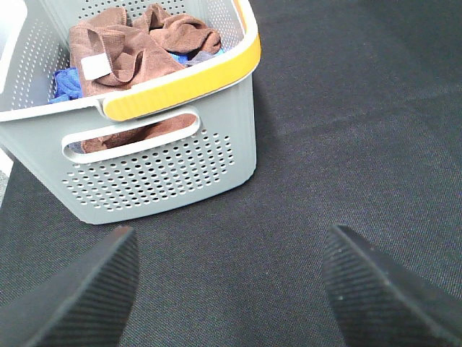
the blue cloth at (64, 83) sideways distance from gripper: Left by 8.6 inches.
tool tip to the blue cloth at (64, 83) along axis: 15.4 inches.
